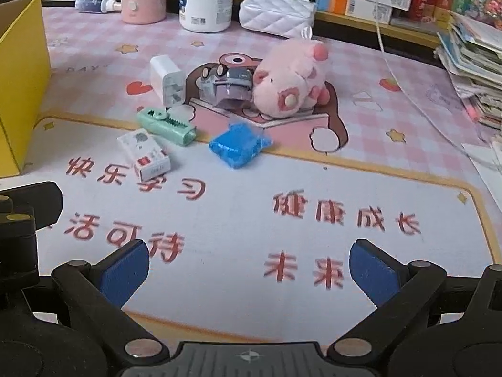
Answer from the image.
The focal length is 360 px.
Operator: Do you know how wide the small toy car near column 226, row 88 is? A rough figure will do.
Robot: 47 mm.
